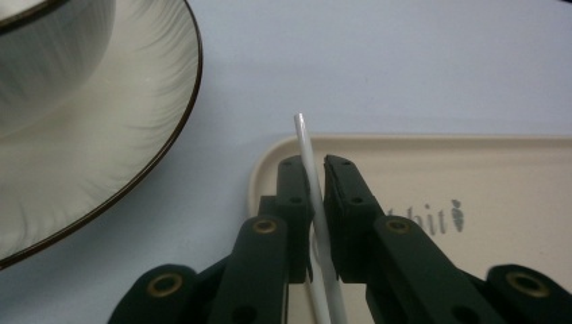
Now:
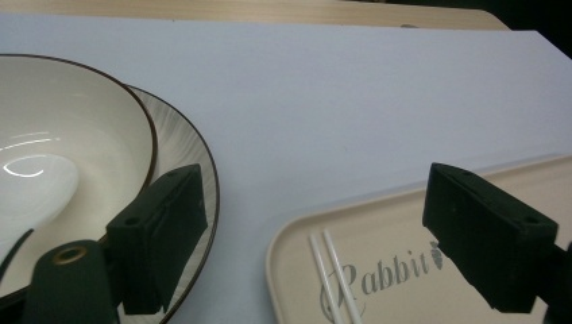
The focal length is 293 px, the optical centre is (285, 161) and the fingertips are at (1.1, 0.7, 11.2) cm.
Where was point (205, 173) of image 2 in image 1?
[187, 52]
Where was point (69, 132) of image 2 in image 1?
out of view
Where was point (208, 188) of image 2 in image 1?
[187, 70]
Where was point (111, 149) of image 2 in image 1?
out of view
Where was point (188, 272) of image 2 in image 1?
[135, 165]
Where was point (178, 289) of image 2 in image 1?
[120, 182]
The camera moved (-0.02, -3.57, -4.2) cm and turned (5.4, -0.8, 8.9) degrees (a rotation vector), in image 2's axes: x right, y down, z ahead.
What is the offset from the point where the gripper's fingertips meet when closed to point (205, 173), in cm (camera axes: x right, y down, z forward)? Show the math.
Same point in image 1: (187, 52)
Lens distortion: small
With the camera's turn undone = (187, 52) rotated by (-5.4, 0.8, -8.9) degrees = (181, 98)
Shift in y = 98 - 173 = -75 px
Pixels from centre = 98 - 161 = -63 px
Depth = (focal length * move down - pixels from centre * move ahead) / shift = (293 * (-3.57) - (-63) * (-4.2)) / (-75) = (-1046.01 - 264.6) / (-75) = -1310.61 / (-75) = 17.5 cm
Right of the camera = (x - centre x) * depth / focal length = (205 - 285) * 17.5 / 293 = -4.8 cm
Down from the camera = (y - centre y) * depth / focal length = (173 - 161) * 17.5 / 293 = 0.7 cm
From the fingertips = (right, down, depth) - fingertips = (-4.8, 0.7, 17.5) - (1.1, 0.7, 11.2) = (-5.9, 0.0, 6.3) cm
Would closing now pinch that exact spot? no
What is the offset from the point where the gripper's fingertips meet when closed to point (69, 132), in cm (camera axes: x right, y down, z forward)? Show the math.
Same point in image 1: out of view, so can't triangulate
Estimated depth: about 15.9 cm
Right of the camera = (x - centre x) * depth / focal length = (69 - 285) * 15.9 / 293 = -11.7 cm
Down from the camera = (y - centre y) * depth / focal length = (132 - 161) * 15.9 / 293 = -1.6 cm
From the fingertips = (right, down, depth) - fingertips = (-11.7, -1.6, 15.9) - (1.1, 0.7, 11.2) = (-12.8, -2.3, 4.7) cm
Would closing now pinch that exact spot? no
